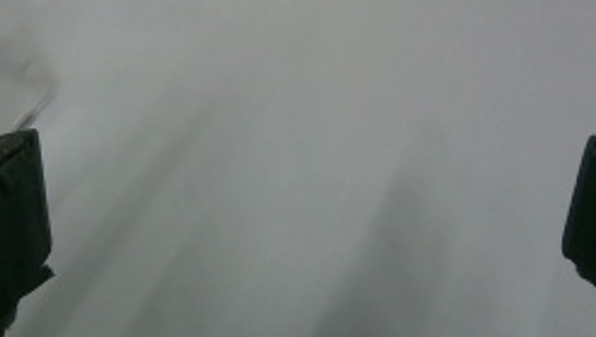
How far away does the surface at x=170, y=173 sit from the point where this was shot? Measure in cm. 14.5
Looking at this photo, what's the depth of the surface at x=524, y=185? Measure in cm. 16.6
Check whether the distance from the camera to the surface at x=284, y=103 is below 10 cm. no
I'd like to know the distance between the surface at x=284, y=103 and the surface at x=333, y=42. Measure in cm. 3.1
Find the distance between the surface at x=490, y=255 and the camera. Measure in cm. 15.3
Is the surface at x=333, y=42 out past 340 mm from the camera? no
